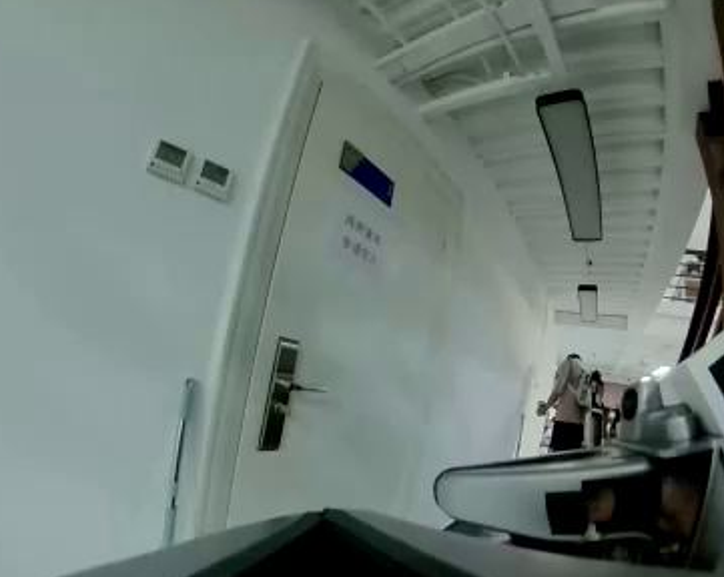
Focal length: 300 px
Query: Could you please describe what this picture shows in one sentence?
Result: This tilted view shows a white corridor with a closed pale door on the left, long light fixtures on the ceiling, people in the distance, and grey and black equipment in the foreground.
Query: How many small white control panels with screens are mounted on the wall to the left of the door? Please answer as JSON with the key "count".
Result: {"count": 2}
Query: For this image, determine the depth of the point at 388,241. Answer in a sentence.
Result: The point at 388,241 sits about 118.9 cm away.
